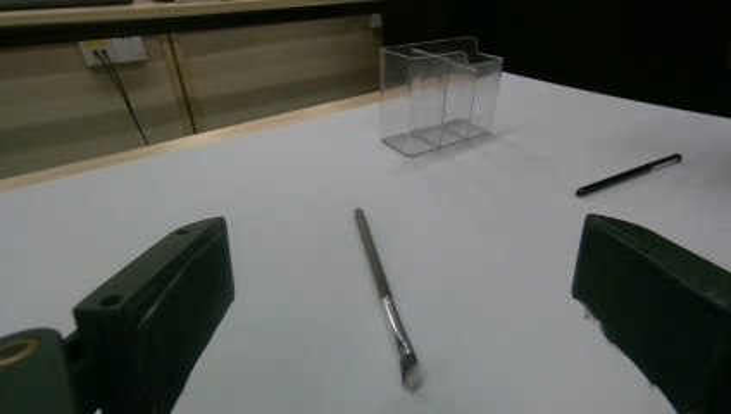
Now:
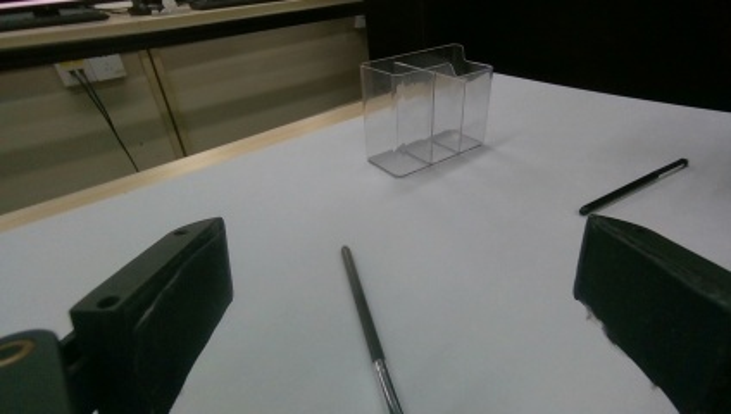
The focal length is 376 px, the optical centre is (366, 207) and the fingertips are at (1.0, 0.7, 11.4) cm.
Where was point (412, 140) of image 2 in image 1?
[424, 126]
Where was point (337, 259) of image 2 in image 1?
[350, 222]
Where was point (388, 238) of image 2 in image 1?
[399, 208]
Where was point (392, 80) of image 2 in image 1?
[409, 65]
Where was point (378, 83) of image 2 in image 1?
[394, 73]
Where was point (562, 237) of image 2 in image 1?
[561, 217]
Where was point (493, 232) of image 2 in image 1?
[496, 207]
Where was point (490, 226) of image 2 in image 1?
[493, 202]
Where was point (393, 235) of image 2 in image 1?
[404, 205]
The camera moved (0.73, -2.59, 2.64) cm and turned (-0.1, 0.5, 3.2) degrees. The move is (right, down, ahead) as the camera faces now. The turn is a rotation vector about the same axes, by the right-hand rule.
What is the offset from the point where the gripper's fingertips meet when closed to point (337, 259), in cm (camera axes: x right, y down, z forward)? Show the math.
Same point in image 1: (350, 222)
Lens distortion: small
Without the rotation = (350, 222) rotated by (0.1, -0.5, -3.2) degrees = (348, 222)
Parallax in y = 222 - 259 = -37 px
Pixels from centre = 222 - 207 = 15 px
Depth = (focal length · move down - pixels from centre · move ahead) / parallax = (376 · (-2.59) - 15 · 2.64) / (-37) = (-973.84 - 39.6) / (-37) = -1013.44 / (-37) = 27.4 cm
Right of the camera = (x - centre x) · depth / focal length = (337 - 366) · 27.4 / 376 = -2.1 cm
Down from the camera = (y - centre y) · depth / focal length = (259 - 207) · 27.4 / 376 = 3.8 cm
Offset = (right, down, depth) - fingertips = (-2.1, 3.8, 27.4) - (1.0, 0.7, 11.4) = (-3.1, 3.1, 16.0) cm
Between the fingers? no
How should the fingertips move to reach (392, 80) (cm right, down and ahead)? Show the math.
Same point in image 1: (409, 65)
Lens distortion: small
Without the rotation = (409, 65) rotated by (0.1, -0.5, -3.2) degrees = (398, 62)
Parallax in y = 62 - 80 = -18 px
Pixels from centre = 62 - 207 = -145 px
Depth = (focal length · move down - pixels from centre · move ahead) / parallax = (376 · (-2.59) - (-145) · 2.64) / (-18) = (-973.84 - (-382.8)) / (-18) = -591.04 / (-18) = 32.8 cm
Right of the camera = (x - centre x) · depth / focal length = (392 - 366) · 32.8 / 376 = 2.3 cm
Down from the camera = (y - centre y) · depth / focal length = (80 - 207) · 32.8 / 376 = -11.1 cm
Offset = (right, down, depth) - fingertips = (2.3, -11.1, 32.8) - (1.0, 0.7, 11.4) = (1.3, -11.8, 21.4) cm
Between the fingers? no
